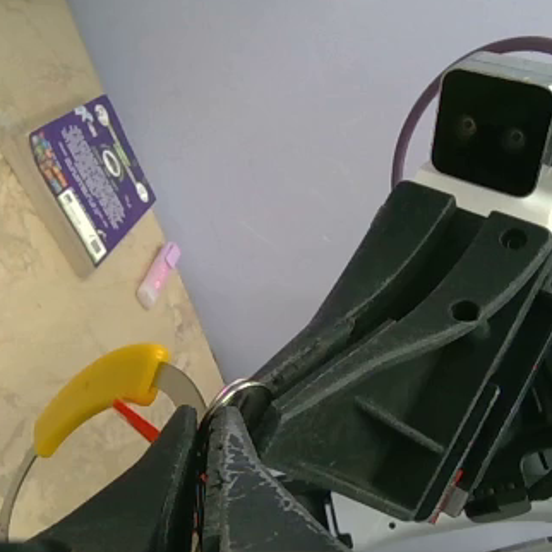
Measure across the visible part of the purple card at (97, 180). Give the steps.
True span ~ 12.5 cm
Endpoints: (63, 117), (126, 232)
Span in the image = sqrt((126 - 63)**2 + (232 - 117)**2) = 131 px
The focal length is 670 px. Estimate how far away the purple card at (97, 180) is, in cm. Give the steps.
Depth = focal length * true span / span in the image = 670 * 12.5 / 131 = 63.9 cm
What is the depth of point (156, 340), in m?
0.699
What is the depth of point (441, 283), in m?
0.198
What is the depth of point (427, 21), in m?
0.720
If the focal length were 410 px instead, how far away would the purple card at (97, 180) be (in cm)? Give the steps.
Depth = focal length * true span / span in the image = 410 * 12.5 / 131 = 39.1 cm
